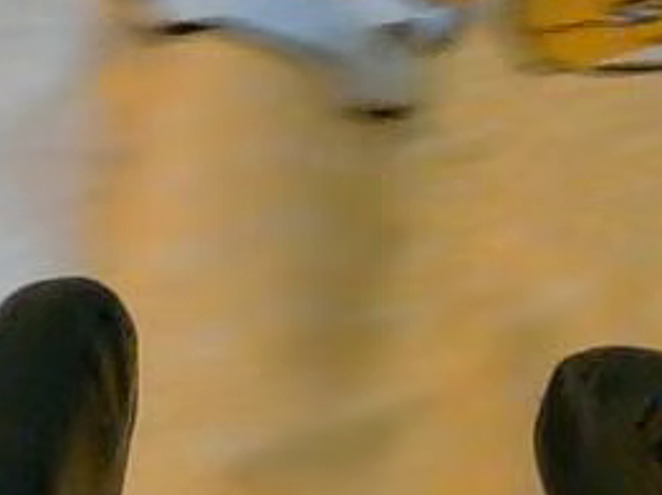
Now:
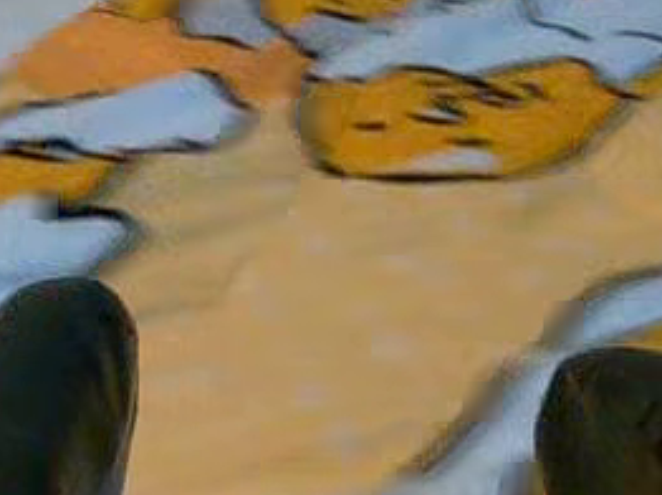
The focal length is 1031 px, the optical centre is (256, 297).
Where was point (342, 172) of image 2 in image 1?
[556, 65]
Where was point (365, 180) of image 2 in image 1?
[582, 71]
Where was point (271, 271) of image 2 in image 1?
[535, 146]
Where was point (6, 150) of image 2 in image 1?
hidden
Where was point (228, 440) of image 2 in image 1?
[563, 281]
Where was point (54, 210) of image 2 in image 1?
hidden
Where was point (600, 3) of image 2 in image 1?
out of view
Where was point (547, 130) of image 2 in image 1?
out of view
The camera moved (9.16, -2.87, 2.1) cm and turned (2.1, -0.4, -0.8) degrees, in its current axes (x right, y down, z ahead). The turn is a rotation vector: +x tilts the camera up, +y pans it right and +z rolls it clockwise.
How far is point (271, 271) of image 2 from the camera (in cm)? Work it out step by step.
Match in image 1: (535, 146)
Lens distortion: small
Corrected for the turn = (535, 146) rotated by (-2.1, 0.4, 0.8) degrees = (543, 188)
Parallax in x = 543 - 271 = 272 px
Pixels from centre = 543 - 256 = 287 px
Depth = (focal length · move right - pixels from centre · move ahead) / parallax = (1031 · 9.16 - 287 · 2.1) / 272 = (9443.96 - 602.7) / 272 = 8841.26 / 272 = 32.5 cm
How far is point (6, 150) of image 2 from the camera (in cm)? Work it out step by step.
Match in image 1: hidden, so can't triangulate
Estimated depth ≈ 43.5 cm
